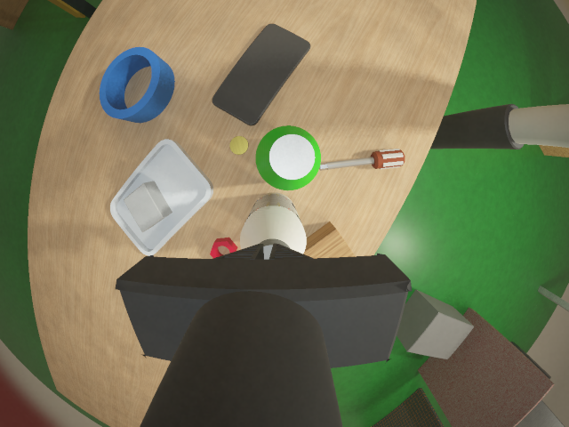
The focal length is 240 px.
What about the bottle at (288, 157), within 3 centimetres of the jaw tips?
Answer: Nope.
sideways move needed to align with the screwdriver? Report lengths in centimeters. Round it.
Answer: Maybe 13 centimetres right.
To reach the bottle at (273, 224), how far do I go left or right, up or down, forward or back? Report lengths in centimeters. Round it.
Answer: 0 centimetres right, 1 centimetre up and 4 centimetres forward, gripper frame.
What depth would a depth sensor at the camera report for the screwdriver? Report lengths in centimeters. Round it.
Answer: The screwdriver sits about 28 centimetres away.
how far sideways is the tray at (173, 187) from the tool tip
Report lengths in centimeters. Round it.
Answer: It comes to 14 centimetres left.
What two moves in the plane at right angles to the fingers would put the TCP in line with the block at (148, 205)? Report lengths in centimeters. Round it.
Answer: Approximately 16 centimetres left and 1 centimetre up.
